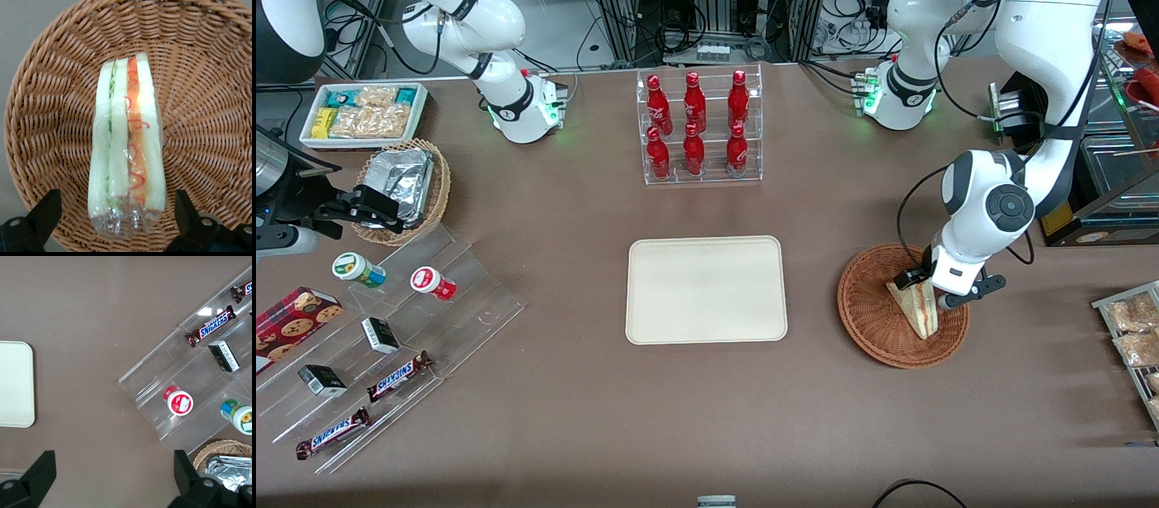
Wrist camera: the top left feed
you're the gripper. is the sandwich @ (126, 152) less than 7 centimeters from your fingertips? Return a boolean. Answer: True
